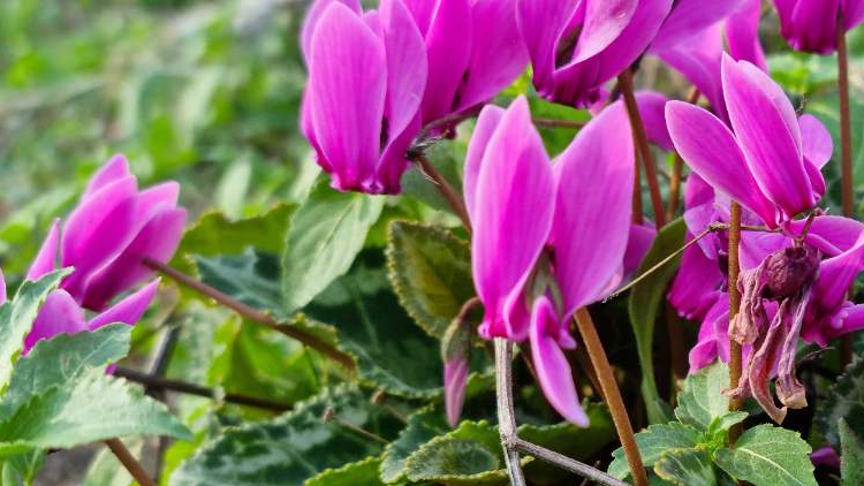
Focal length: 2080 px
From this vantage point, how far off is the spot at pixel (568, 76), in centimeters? 25.0
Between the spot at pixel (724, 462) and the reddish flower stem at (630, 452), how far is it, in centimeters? 1.1
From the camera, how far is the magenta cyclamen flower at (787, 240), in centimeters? 24.7
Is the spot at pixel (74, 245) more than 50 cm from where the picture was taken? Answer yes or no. no
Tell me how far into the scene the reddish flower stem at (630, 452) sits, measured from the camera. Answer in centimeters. 24.3
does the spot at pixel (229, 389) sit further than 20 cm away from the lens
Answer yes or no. yes
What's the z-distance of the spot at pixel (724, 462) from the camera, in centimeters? 24.2
